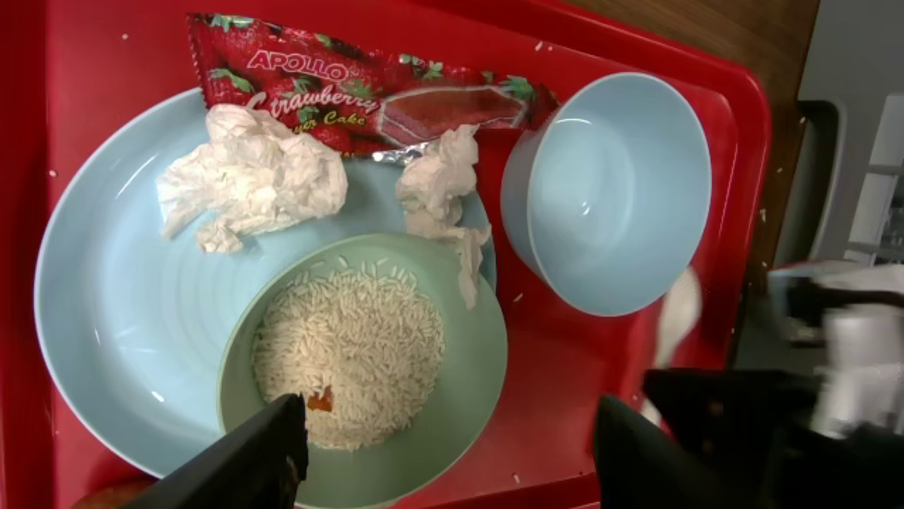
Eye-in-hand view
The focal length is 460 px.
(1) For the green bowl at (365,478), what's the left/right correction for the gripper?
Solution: 3.8 cm to the left.
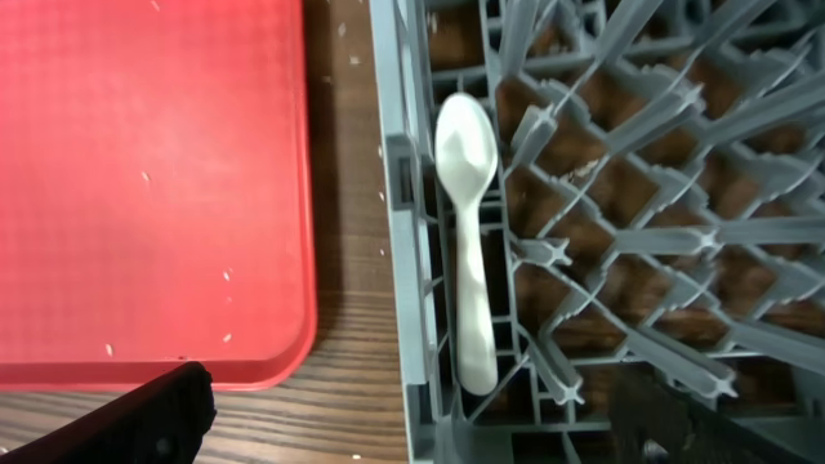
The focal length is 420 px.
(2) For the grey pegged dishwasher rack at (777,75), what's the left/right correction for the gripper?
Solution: 17.8 cm to the right.
